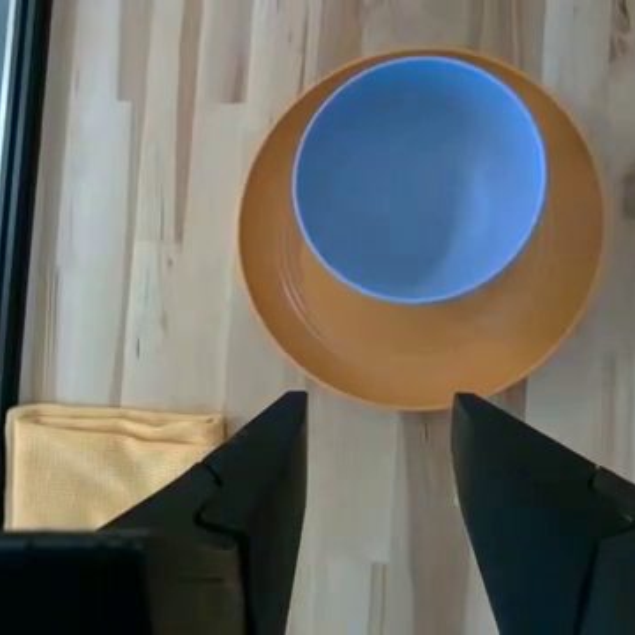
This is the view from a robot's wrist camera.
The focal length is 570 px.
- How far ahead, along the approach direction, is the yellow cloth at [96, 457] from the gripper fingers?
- About 280 millimetres.
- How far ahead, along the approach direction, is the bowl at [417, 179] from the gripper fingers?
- About 301 millimetres.
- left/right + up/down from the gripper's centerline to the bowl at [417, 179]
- Right 42 millimetres, up 15 millimetres.
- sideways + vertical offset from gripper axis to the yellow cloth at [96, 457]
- Left 197 millimetres, down 192 millimetres.
